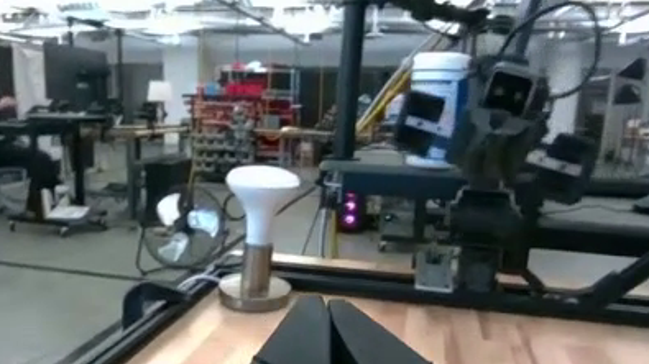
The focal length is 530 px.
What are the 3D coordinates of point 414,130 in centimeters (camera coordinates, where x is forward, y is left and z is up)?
(56.6, -9.2, 5.2)

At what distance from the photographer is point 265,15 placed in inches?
198.06

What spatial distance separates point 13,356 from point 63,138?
8.734 ft

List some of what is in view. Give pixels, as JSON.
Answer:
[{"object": "table", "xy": [444, 363]}]

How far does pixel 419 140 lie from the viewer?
56.4cm

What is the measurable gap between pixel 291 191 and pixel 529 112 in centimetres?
28.3

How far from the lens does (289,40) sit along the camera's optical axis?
5098 millimetres

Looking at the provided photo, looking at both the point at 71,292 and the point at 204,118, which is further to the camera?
the point at 204,118

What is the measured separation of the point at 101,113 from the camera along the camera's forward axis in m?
4.350

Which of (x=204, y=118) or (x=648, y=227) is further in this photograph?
(x=204, y=118)

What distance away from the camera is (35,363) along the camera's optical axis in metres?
2.094

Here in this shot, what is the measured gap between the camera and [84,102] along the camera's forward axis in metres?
4.264

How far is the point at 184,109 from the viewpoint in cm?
497.7

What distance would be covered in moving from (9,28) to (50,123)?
1486 mm

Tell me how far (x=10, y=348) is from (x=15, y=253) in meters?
1.542

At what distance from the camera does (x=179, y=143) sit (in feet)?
16.095

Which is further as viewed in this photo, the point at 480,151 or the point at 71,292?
the point at 71,292

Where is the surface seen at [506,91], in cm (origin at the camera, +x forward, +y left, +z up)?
(56.4, -18.3, 9.1)
